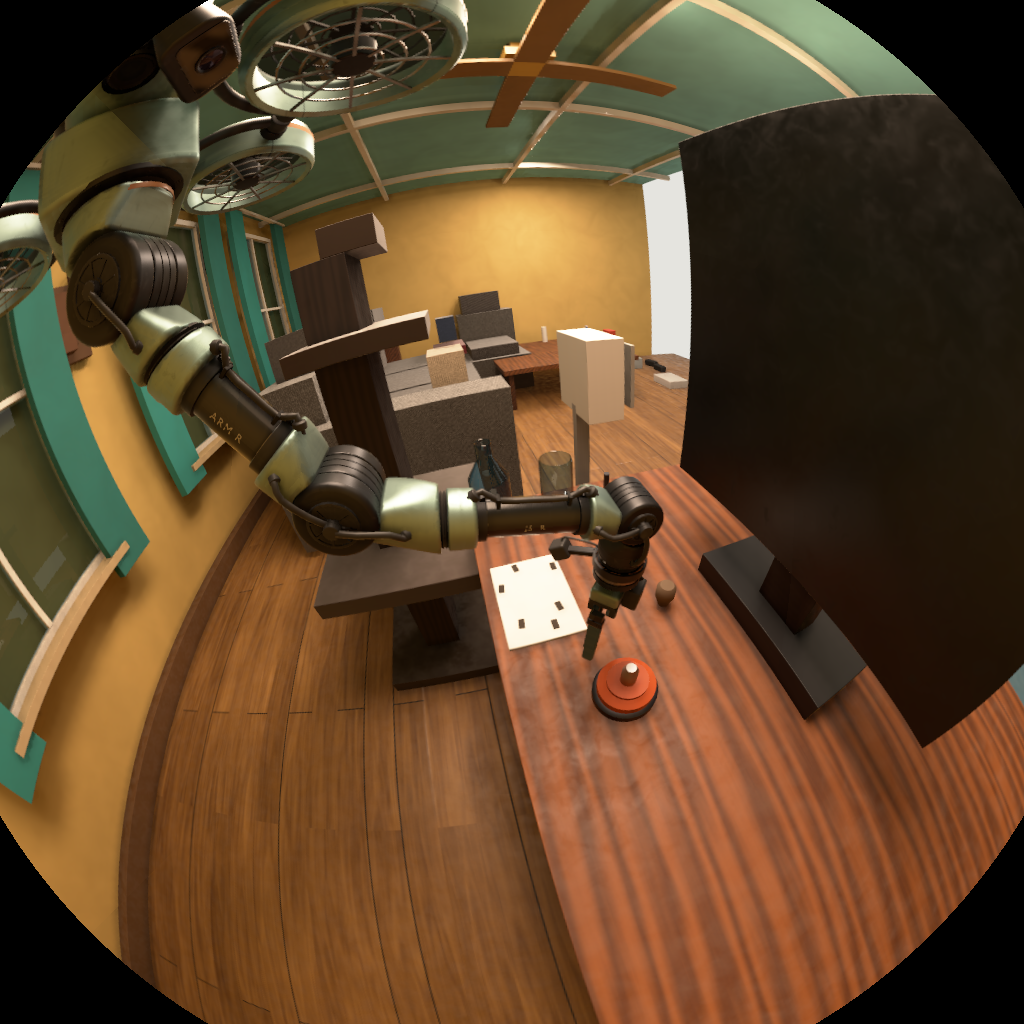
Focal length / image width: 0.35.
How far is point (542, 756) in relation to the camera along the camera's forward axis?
45.1 cm

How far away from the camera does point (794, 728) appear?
1.252 ft

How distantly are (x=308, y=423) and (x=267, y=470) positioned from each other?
5.5 centimetres

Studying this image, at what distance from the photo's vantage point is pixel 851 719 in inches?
13.62

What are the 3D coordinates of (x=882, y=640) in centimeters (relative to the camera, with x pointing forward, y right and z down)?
(26.9, 49.1, 17.0)

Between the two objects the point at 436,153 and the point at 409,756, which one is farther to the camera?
the point at 436,153

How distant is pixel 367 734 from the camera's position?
44.36 inches

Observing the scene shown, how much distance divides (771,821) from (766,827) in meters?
0.012

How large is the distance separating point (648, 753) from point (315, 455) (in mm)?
573

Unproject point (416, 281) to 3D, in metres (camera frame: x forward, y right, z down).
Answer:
(4.092, -1.306, -3.153)

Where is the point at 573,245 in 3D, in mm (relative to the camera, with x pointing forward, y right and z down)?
(4158, 892, -3866)

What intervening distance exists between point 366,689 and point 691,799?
1.327 meters

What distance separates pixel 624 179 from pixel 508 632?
5.705 m

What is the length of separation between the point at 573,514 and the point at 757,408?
393 mm

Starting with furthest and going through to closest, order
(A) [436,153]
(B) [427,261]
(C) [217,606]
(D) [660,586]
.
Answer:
(B) [427,261], (A) [436,153], (C) [217,606], (D) [660,586]

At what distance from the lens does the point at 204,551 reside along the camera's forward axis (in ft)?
6.034

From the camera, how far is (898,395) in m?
0.215

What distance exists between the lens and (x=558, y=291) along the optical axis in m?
4.544

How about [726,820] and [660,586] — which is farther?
[660,586]

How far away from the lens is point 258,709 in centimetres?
118.5

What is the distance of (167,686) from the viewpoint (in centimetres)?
111.0

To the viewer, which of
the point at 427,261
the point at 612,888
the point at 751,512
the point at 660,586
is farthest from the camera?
the point at 427,261

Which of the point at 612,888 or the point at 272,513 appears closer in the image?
the point at 612,888
